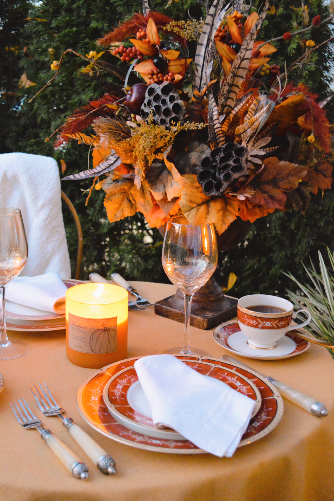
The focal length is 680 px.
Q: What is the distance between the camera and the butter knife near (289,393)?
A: 91.3 cm
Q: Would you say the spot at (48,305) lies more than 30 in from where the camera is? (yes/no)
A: yes
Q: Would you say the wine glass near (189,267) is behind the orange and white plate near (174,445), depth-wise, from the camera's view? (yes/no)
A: yes
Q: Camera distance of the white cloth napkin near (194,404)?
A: 82.5 cm
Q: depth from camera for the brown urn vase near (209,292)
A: 122.5 cm
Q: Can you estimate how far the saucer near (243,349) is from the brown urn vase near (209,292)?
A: 18.6 cm
